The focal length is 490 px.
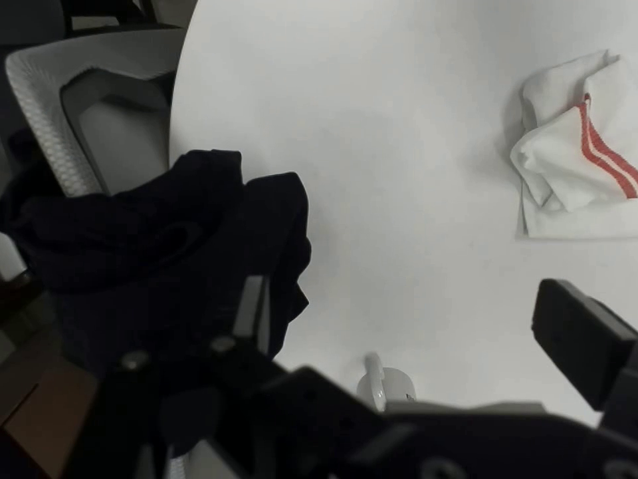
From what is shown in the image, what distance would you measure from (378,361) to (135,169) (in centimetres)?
41.8

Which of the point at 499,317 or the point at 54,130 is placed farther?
the point at 499,317

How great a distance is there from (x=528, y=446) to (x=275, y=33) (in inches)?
21.14

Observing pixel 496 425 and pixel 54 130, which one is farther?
pixel 54 130

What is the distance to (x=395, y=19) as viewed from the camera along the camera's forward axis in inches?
20.87

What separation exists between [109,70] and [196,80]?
125 millimetres

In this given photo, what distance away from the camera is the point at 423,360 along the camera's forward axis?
0.702m

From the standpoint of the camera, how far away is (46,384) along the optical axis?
1271 mm

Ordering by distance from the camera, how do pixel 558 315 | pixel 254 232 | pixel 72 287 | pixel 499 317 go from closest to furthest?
pixel 558 315, pixel 72 287, pixel 254 232, pixel 499 317

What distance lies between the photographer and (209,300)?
0.281 meters

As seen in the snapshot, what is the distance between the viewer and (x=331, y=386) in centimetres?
9.5

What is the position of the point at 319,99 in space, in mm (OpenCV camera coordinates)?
(1, -163, 569)

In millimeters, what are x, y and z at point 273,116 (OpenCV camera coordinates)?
(-55, -147, 582)

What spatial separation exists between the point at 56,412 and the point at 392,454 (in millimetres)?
1422

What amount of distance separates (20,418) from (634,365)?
138.2cm

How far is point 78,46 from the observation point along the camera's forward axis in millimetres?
432

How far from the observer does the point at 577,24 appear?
1.697 feet

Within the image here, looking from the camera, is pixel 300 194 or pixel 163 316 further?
pixel 300 194

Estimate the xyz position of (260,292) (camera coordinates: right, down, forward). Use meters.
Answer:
(-0.018, 0.016, 0.145)

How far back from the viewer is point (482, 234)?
619 mm

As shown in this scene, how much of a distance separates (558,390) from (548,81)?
0.430 metres

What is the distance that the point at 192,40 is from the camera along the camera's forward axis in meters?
0.561

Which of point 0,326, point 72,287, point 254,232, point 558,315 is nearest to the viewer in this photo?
point 558,315
